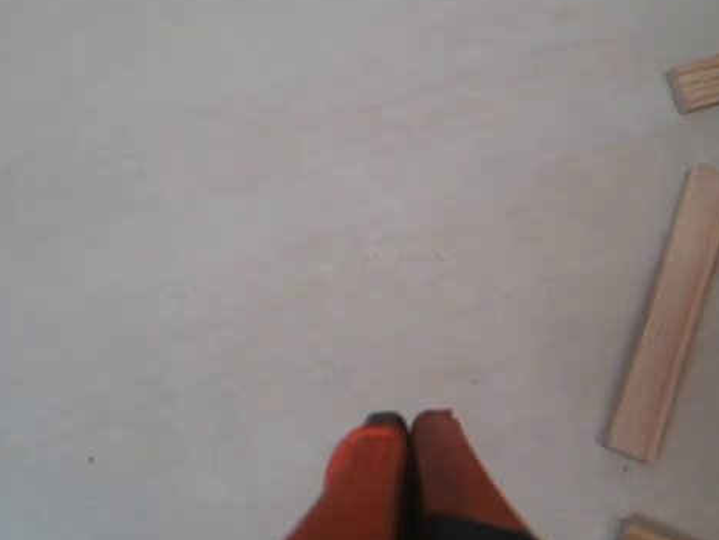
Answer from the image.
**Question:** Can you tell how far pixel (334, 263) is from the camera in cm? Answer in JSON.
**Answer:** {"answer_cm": 27}

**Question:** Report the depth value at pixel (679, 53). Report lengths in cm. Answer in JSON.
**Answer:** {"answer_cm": 30}

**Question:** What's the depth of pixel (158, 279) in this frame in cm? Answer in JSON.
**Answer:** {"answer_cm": 26}

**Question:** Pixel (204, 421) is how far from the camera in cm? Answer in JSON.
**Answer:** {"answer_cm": 25}

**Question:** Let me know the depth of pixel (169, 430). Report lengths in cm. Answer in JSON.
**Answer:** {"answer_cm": 25}

